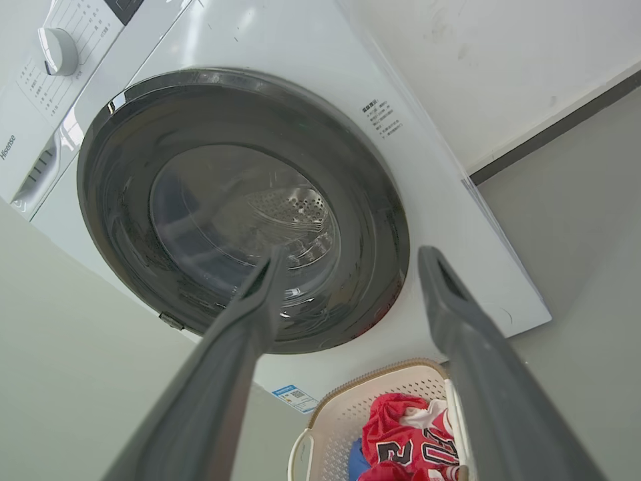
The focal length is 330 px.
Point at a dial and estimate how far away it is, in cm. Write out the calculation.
Position in the image: (59, 49)
Edge pixels: (54, 28), (65, 76)
Size in pixels = sqrt((65 - 54)^2 + (76 - 28)^2) = 49 px
Real size ≈ 5.3 cm
Depth = focal length * real size / size in pixels = 330 * 5.3 / 49 = 35.7 cm
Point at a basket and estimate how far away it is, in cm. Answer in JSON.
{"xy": [350, 408], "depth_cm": 64.2}
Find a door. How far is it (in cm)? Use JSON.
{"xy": [243, 214], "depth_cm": 54.3}
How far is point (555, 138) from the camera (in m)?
0.960
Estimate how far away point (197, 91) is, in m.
0.355
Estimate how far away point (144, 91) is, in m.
0.362
